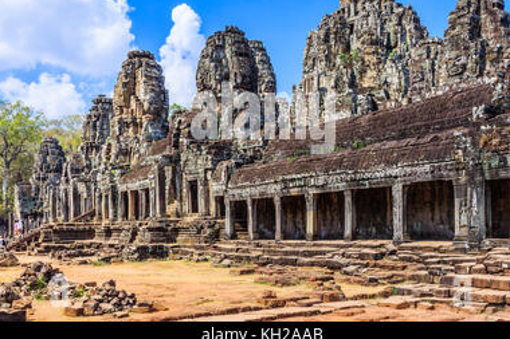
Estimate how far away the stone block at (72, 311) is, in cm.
966.4
